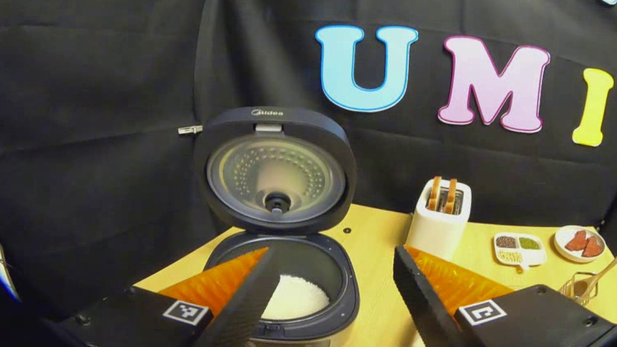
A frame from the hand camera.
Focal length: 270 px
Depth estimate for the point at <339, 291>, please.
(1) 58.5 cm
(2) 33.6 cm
2
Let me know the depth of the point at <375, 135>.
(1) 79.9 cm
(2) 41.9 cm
1
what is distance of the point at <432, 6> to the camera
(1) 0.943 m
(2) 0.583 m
2
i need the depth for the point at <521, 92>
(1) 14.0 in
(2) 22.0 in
2
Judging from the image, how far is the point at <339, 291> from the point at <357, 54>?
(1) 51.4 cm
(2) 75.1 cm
2
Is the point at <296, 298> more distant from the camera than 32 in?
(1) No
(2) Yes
1
